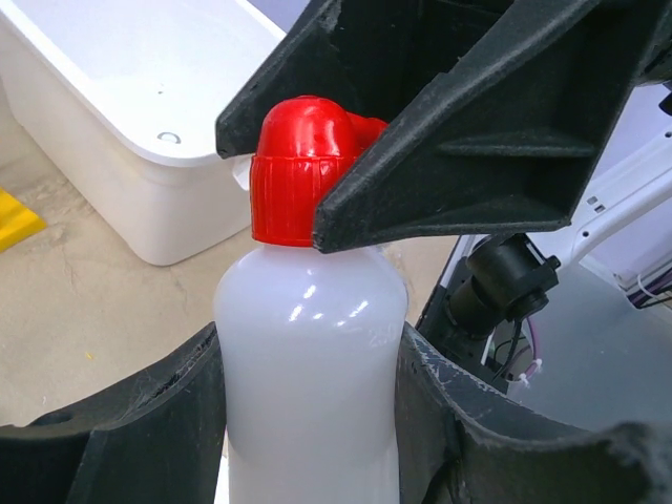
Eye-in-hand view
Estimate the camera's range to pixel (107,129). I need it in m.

0.348m

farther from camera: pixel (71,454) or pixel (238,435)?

pixel (238,435)

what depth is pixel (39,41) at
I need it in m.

0.338m

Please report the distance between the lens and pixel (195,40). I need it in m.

0.552m

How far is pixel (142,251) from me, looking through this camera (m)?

0.445m

